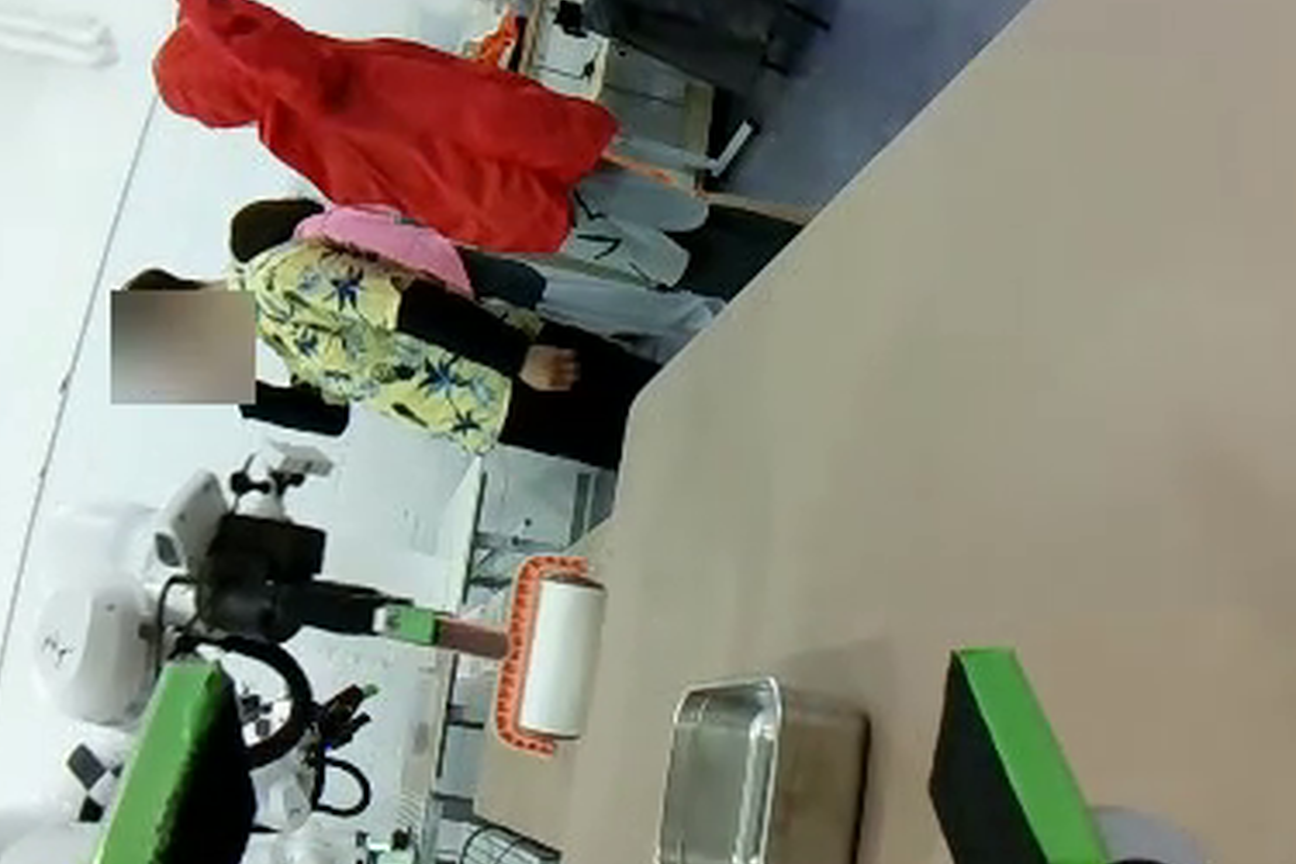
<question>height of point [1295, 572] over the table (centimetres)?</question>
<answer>0 cm</answer>
